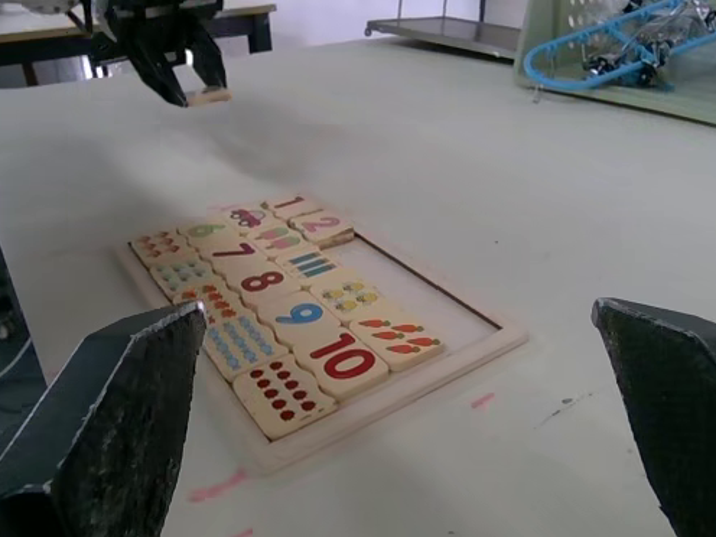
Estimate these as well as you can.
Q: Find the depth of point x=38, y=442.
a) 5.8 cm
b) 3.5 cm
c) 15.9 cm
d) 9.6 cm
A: a)
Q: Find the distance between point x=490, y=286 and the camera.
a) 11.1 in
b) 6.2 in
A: a)
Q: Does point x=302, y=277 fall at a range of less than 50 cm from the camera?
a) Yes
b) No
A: a)
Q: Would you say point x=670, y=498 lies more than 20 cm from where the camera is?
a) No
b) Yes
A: a)
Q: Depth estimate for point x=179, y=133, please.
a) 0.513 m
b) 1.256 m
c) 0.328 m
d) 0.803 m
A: a)
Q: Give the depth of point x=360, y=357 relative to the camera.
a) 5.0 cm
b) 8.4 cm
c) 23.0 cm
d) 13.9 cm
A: c)
